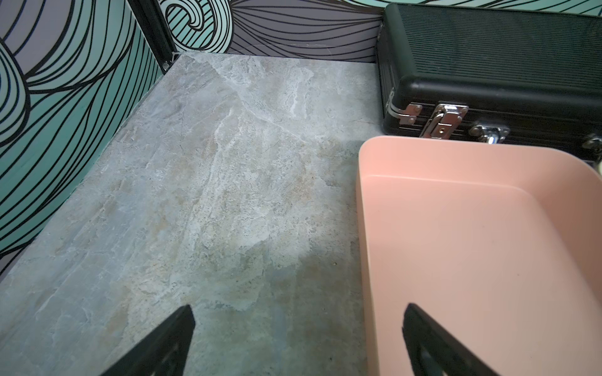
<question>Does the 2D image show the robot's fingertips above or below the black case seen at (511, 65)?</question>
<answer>below</answer>
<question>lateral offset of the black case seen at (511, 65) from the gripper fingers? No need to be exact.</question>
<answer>212 mm to the right</answer>
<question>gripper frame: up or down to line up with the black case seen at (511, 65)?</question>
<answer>up</answer>
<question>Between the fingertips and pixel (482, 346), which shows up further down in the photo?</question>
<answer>pixel (482, 346)</answer>
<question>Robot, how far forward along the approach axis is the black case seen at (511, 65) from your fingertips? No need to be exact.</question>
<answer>177 mm</answer>
